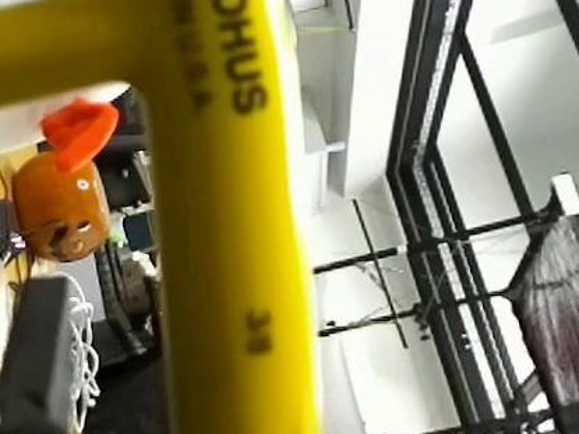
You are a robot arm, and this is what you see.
Question: Find the distance between point x=449, y=11 and the camera. Report lengths in cm. Say it as you would aloud.
Answer: Five hundred sixty-three centimetres

Question: Checking: how far is point x=175, y=204 from my camera right now, in cm? Say it as you would aloud.
Answer: Fourteen centimetres

Question: Depth to the yellow handle seen at x=214, y=81, please. Report lengths in cm. Say it as you would aloud.
Answer: Thirteen centimetres

Question: depth from camera for point x=193, y=377
Report lengths in cm. Say it as you would aloud.
Answer: Fourteen centimetres

Question: Measure the straight-line distance from the yellow handle seen at x=214, y=81 to point x=406, y=265. Report lengths in cm. Say it as you would aloud.
Answer: Five hundred sixty-eight centimetres

Question: How far from the camera would you say point x=463, y=332 is, in cm? Say it as you would aloud.
Answer: Five hundred thirty-nine centimetres

Question: Estimate the real-world distance between point x=336, y=91 and point x=175, y=204. Report lengths in cm. Say it as you would aloud.
Answer: Five hundred seventy-three centimetres

Question: Quick one: depth of point x=406, y=265, in cm? Say it as you would aloud.
Answer: Five hundred seventy-seven centimetres

